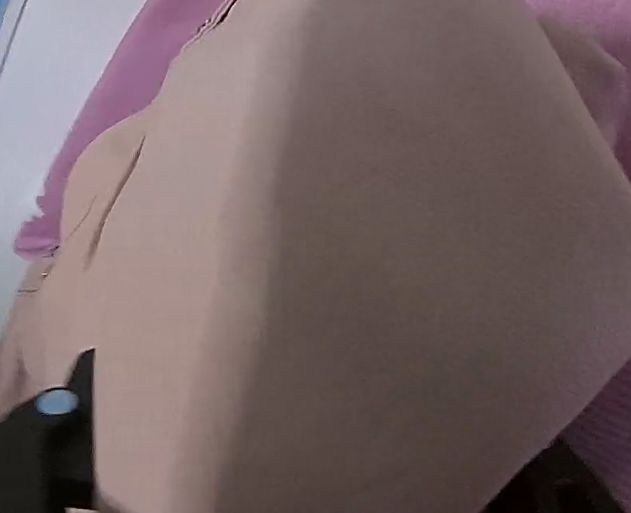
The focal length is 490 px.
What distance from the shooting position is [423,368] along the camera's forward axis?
6.4cm

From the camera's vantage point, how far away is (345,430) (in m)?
0.06

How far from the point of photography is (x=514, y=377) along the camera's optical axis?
2.63 inches

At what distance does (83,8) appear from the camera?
32.4 cm

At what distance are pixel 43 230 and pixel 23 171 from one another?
102 mm

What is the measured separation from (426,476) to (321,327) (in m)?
0.03

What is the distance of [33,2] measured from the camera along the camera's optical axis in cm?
31.3

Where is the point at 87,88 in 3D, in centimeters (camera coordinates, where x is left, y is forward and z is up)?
(20.7, 39.6, 15.2)

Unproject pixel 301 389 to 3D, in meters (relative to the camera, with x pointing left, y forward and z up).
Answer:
(0.001, 0.061, -0.017)

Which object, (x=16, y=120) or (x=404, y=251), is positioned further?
(x=16, y=120)

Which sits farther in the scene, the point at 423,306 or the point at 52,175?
the point at 52,175

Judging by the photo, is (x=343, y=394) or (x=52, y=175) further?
(x=52, y=175)

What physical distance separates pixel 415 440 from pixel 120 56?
1.296 feet

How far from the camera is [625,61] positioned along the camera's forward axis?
0.09 meters

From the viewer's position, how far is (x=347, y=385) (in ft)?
0.20

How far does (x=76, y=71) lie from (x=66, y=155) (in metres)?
0.12

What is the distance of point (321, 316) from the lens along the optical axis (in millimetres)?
60
